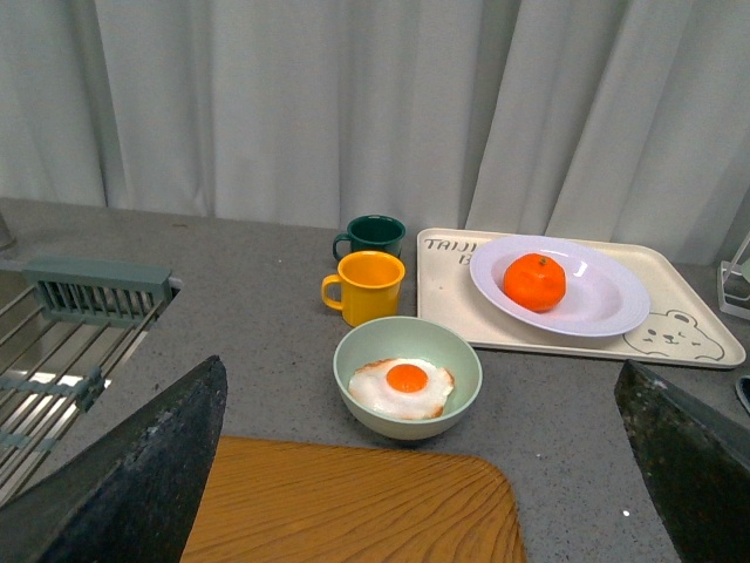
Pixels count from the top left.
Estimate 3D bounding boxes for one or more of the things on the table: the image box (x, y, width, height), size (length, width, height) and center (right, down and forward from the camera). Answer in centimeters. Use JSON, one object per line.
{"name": "light green bowl", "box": [333, 317, 150, 123], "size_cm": [13.4, 13.2, 5.2], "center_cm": [3.0, 10.0, 44.3]}

